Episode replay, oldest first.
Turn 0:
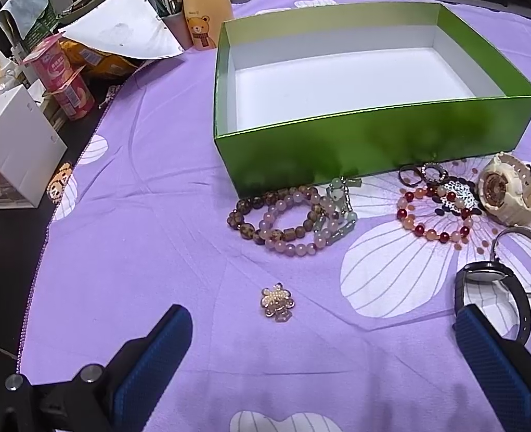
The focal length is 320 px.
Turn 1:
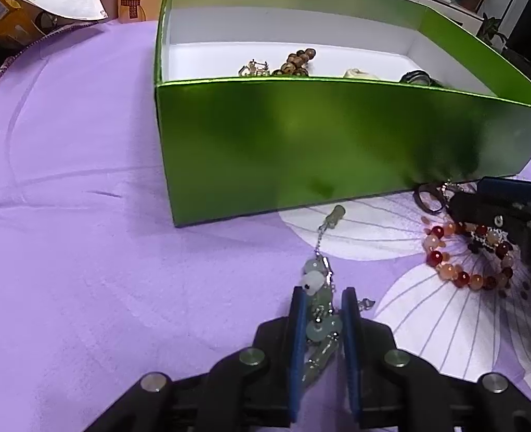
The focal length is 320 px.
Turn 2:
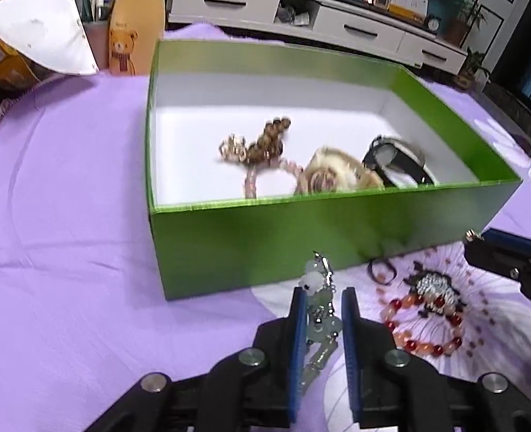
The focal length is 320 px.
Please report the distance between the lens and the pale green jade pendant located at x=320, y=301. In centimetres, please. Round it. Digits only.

12

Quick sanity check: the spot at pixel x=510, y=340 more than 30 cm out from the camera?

No

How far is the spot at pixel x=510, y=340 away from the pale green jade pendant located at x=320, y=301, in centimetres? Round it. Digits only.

19

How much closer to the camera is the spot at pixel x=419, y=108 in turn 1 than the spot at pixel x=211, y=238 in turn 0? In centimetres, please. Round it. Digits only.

13

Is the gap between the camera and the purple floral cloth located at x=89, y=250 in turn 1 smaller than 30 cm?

Yes

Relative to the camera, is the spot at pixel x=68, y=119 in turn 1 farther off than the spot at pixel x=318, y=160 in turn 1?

Yes

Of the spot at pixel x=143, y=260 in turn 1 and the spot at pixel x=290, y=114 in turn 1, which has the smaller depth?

spot at pixel x=290, y=114 in turn 1

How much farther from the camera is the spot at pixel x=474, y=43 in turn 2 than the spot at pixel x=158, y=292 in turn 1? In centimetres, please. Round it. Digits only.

180

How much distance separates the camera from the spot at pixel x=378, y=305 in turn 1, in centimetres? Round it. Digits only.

13

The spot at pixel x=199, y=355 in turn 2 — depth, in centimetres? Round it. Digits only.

15

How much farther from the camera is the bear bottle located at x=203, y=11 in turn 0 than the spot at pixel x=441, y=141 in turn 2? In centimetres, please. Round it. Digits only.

9

